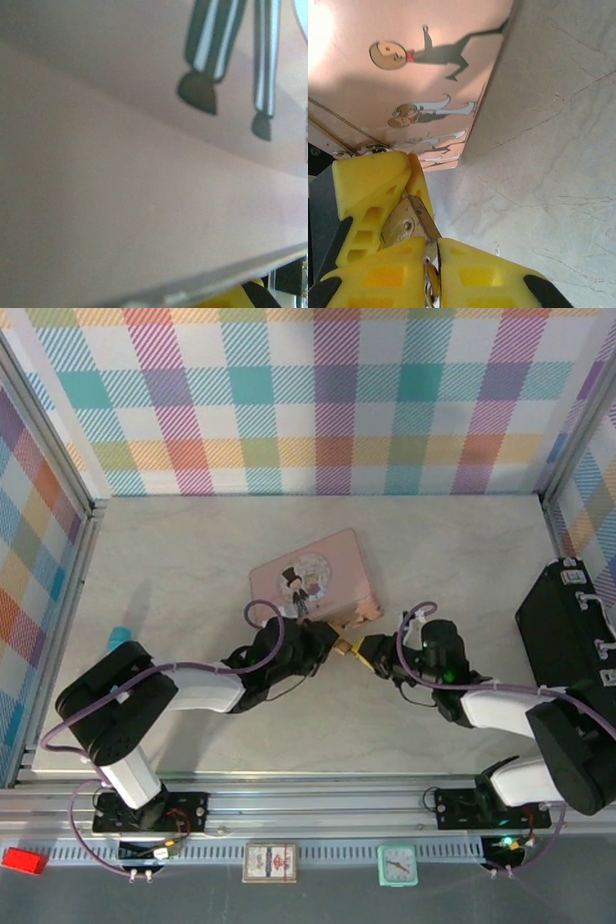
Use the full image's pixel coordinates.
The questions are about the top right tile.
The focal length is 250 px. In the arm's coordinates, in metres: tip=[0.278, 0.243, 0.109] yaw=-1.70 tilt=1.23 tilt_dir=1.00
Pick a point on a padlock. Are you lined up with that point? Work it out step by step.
Padlock: at (407, 223)
Spot straight below the gripper: (607, 218)
Error right in the image ~ -0.021 m
Error up in the image ~ 0.004 m
Image right, in the arm's axes = (cos(yaw), sin(yaw)) = (cos(-1.70), sin(-1.70)) = (-0.129, -0.992)
Image up, in the arm's axes = (-sin(yaw), cos(yaw)) = (0.992, -0.129)
Move = error right * image right + error up * image up = -0.021 * (-0.129, -0.992) + 0.004 * (0.992, -0.129) = (0.007, 0.020) m
Target = tip + move = (0.278, 0.243) + (0.007, 0.020) = (0.285, 0.263) m
Distance to move = sqrt(0.007**2 + 0.020**2) = 0.021 m
Lined up (within 0.02 m)? 0.021 >= 0.02, so no
